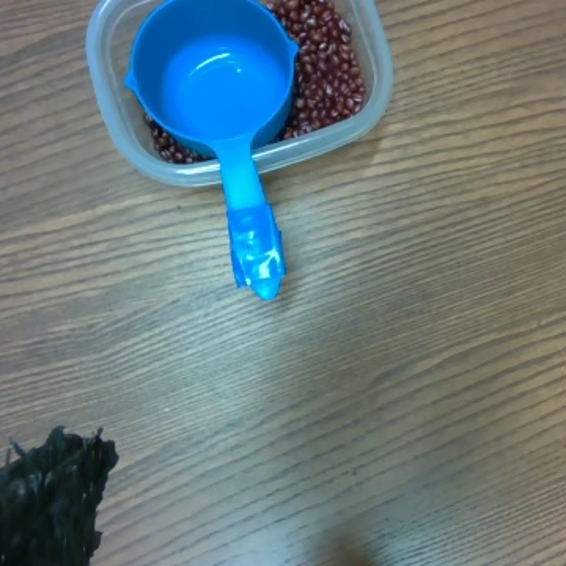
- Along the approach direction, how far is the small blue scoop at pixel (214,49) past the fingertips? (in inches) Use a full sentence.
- The axial distance from the jaws to the small blue scoop at pixel (214,49) is 10.9 in.
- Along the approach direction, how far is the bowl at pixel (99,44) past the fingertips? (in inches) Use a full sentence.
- The axial distance from the jaws to the bowl at pixel (99,44) is 8.9 in.
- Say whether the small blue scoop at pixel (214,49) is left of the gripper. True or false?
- true
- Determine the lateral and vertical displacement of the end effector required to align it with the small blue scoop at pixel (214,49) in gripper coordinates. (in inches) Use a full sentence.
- The alignment correction needed for the small blue scoop at pixel (214,49) in the gripper's own frame is 3.6 in left and 2.8 in up.
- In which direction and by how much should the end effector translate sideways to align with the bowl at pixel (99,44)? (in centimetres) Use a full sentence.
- To be in line with the bowl at pixel (99,44), the fingertips should slide 13.8 cm left.
